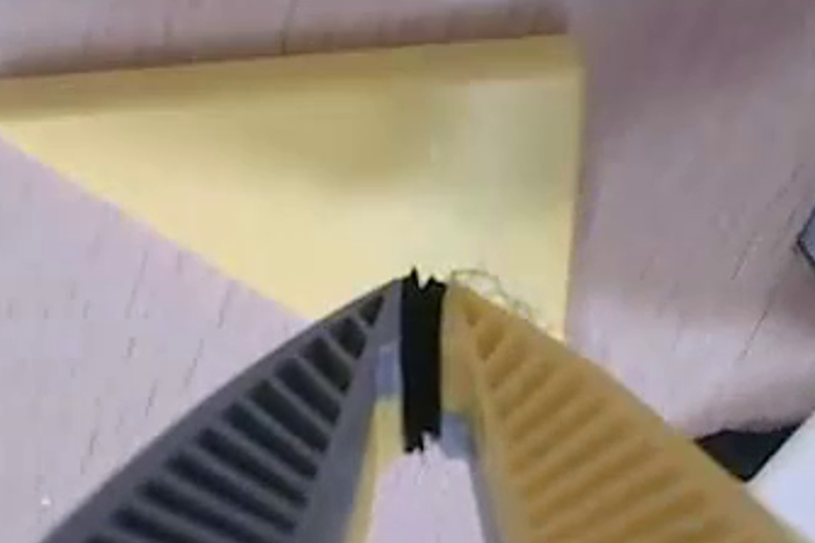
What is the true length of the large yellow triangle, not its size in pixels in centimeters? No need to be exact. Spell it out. six centimetres
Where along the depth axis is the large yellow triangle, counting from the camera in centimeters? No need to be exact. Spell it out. fourteen centimetres
